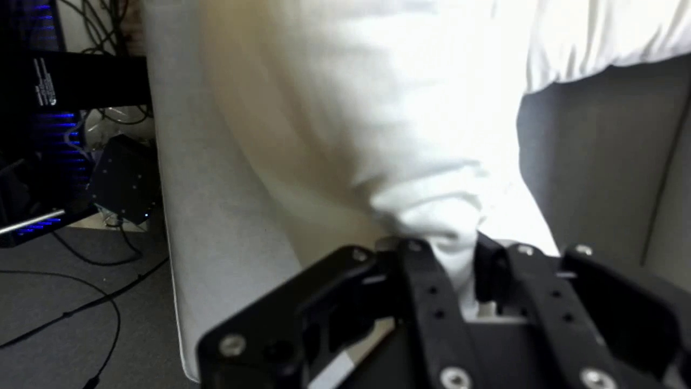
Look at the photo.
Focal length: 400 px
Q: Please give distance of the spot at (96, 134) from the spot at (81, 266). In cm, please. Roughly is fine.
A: 48
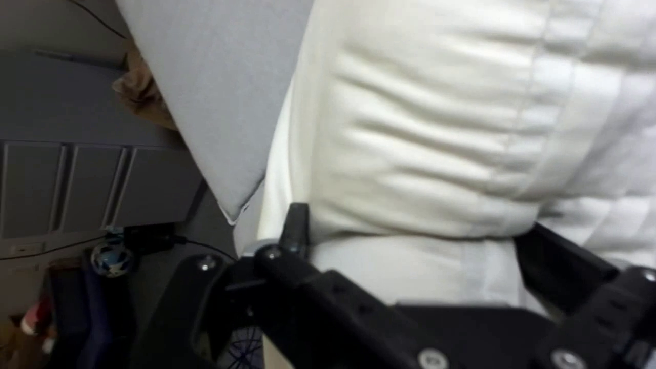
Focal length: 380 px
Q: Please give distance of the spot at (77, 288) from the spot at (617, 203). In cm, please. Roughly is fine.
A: 261
